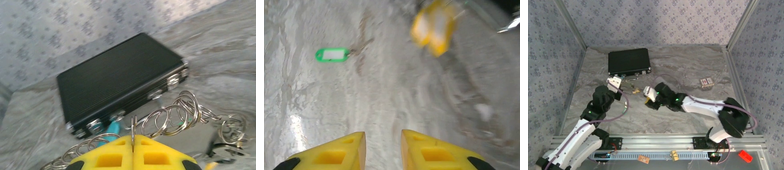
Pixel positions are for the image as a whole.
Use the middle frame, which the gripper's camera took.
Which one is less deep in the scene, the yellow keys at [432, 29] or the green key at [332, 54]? yellow keys
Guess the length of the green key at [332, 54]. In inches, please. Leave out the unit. 1.9
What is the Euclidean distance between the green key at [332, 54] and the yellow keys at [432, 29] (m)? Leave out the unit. 0.151
